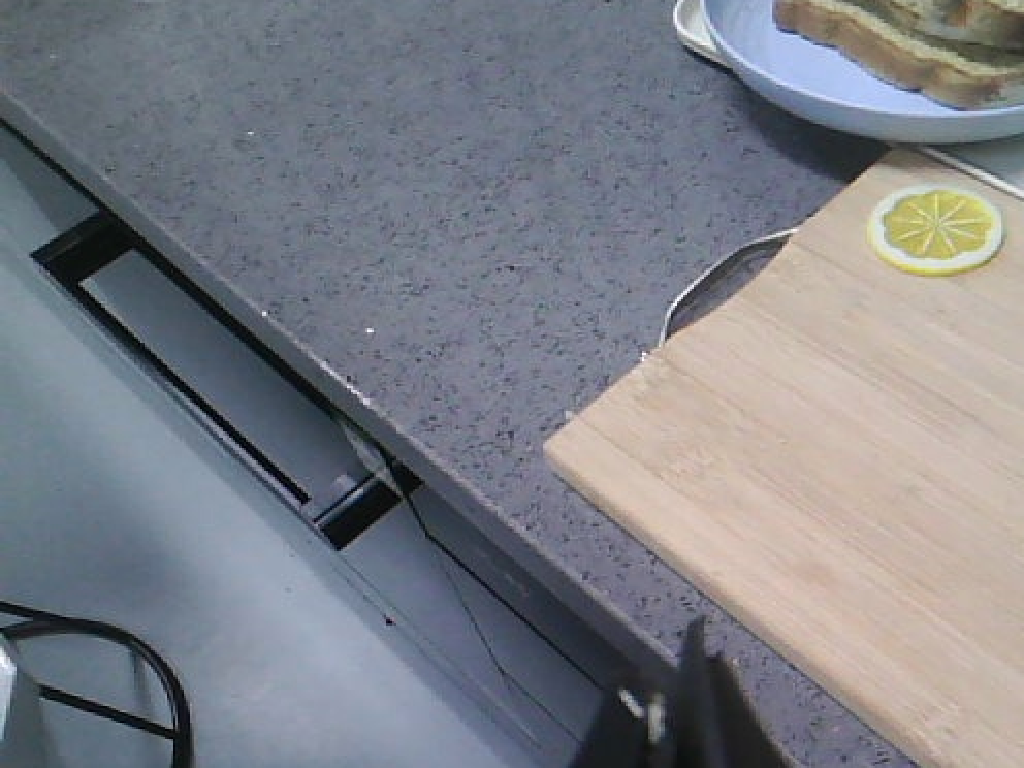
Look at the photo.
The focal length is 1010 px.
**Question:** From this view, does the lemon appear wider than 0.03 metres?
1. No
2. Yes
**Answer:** 2

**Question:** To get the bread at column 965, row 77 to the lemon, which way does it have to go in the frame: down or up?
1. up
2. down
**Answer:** 2

